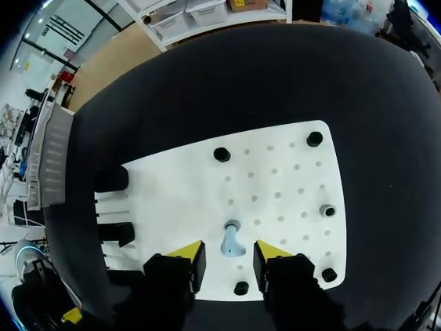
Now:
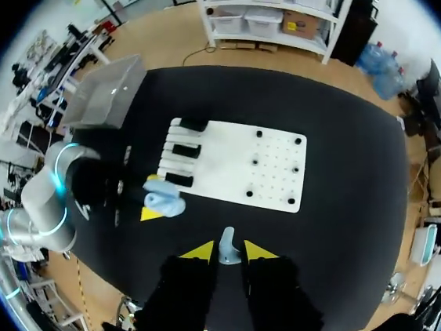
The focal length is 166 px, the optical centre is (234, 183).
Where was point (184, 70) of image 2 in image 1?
[103, 94]
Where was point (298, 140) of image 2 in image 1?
[315, 135]
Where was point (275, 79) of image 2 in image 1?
[224, 40]
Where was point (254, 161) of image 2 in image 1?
[233, 222]
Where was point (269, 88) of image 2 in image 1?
[217, 56]
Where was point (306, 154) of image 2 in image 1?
[338, 159]
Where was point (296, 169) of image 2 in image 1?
[328, 209]
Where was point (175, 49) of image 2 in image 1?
hidden
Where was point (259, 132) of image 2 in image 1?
[221, 151]
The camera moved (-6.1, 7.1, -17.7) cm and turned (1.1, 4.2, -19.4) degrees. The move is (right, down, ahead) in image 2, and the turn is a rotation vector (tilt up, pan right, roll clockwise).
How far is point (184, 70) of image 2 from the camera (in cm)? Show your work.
Match in image 1: (103, 94)
Lens distortion: too large to triangulate
Depth ≈ 37.2 cm
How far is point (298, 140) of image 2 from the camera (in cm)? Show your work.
Match in image 1: (315, 135)
Lens distortion: too large to triangulate
Depth ≈ 30.0 cm
